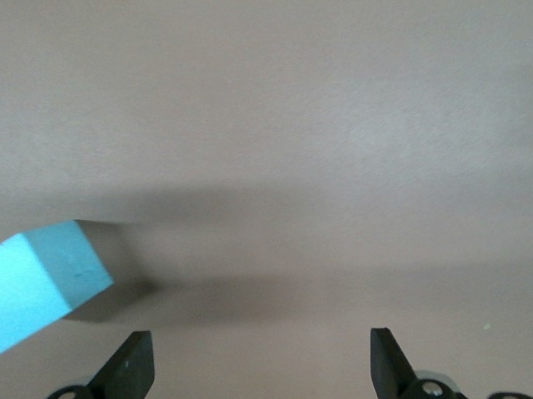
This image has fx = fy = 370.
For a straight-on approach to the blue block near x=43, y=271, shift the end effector 14.2 centimetres left and 0.6 centimetres up.
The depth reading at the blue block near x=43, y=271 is 23.1 centimetres.
